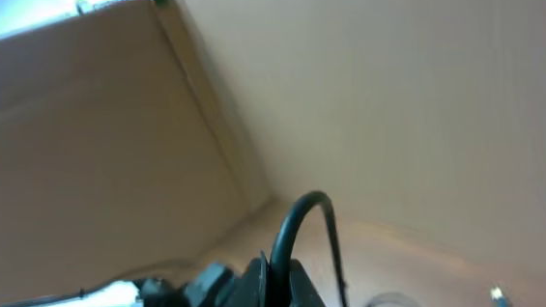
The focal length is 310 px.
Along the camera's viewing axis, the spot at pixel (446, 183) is 0.572 meters out.
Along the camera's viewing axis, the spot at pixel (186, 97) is 0.923 meters out.
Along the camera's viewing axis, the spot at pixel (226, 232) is 1.035 meters out.
